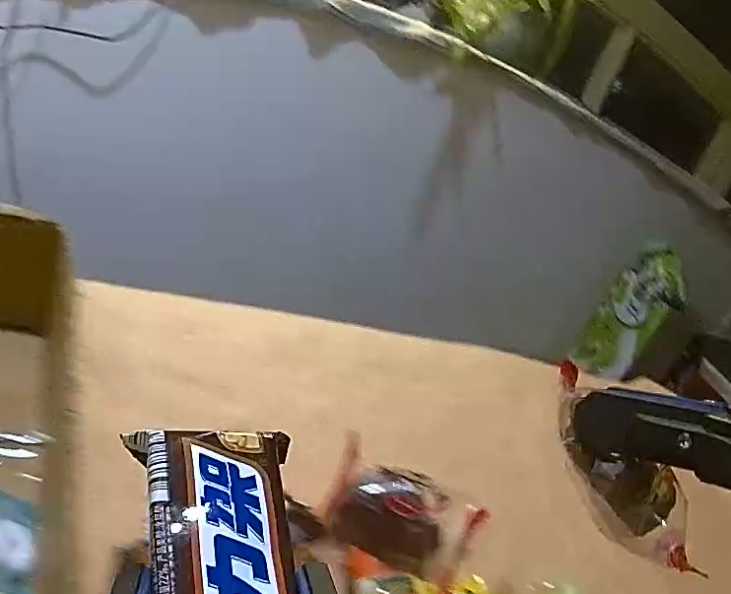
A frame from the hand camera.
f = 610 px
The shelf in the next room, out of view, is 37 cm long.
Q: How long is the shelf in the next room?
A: The shelf in the next room is 37 cm long.
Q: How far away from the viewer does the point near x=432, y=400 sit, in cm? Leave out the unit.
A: 36
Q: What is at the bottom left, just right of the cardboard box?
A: It is a brown packaged snack with large blue lettering on a white panel.
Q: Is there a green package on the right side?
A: Yes, there is.
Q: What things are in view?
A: Wrapped snacks, a green package, a cardboard box, black gripper parts, a tan surface and a cable.
